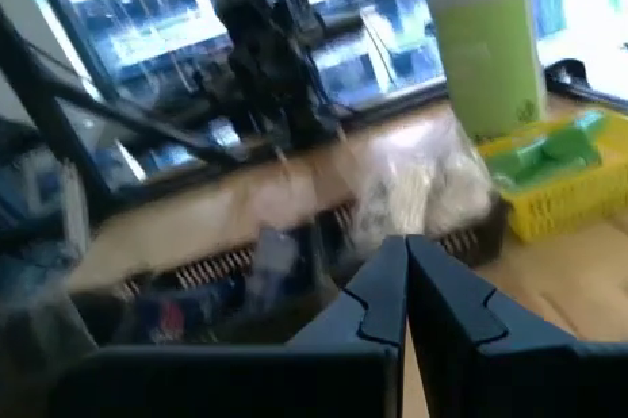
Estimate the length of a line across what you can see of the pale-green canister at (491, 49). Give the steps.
Actual span ≈ 9.8 cm
Edge pixels: (441, 61), (534, 40)
Span in the image = √((534 − 441)² + (61 − 40)²) = 95 px
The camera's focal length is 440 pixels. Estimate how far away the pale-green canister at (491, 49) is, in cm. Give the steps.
Depth = focal length × actual span ÷ span in the image = 440 × 9.8 ÷ 95 = 45.4 cm
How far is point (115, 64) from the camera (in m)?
3.230
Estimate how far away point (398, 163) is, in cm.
37.5
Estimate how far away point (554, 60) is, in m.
0.675
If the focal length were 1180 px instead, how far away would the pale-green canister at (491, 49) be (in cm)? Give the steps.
Depth = focal length × actual span ÷ span in the image = 1180 × 9.8 ÷ 95 = 121.7 cm
